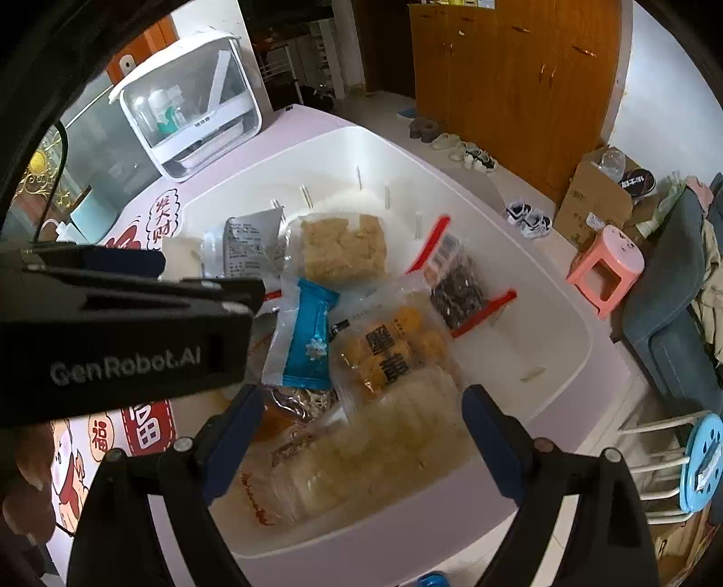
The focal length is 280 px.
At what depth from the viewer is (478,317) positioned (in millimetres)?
196

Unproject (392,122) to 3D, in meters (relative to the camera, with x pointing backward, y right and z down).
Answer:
(-1.900, 0.242, -1.556)

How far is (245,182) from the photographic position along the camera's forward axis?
0.839 feet

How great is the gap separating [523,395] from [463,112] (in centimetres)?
191.2

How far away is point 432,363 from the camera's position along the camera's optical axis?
179mm

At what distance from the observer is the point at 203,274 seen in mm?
196

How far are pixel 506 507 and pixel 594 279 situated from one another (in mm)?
1362

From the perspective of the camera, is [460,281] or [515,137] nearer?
[460,281]

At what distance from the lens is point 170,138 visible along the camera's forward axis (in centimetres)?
35.7

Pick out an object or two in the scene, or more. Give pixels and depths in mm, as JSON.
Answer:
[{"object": "bin", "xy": [565, 316], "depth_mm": 137}, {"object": "blue packet", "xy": [307, 338], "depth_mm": 182}]

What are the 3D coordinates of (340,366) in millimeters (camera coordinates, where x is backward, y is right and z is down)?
(-189, -15, 39)

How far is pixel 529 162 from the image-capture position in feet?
4.116

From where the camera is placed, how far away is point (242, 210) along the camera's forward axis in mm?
279

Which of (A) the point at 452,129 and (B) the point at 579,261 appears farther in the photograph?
(A) the point at 452,129

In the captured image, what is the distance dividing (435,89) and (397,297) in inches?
78.90

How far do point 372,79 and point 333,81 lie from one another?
0.462 metres

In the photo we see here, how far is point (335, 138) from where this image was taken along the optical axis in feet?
0.871
